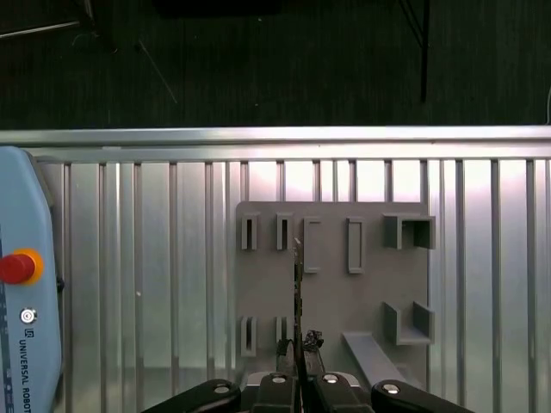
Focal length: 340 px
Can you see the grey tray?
yes
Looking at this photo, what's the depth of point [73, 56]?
117.5 centimetres
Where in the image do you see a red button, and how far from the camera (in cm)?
[19, 268], 32.0 centimetres
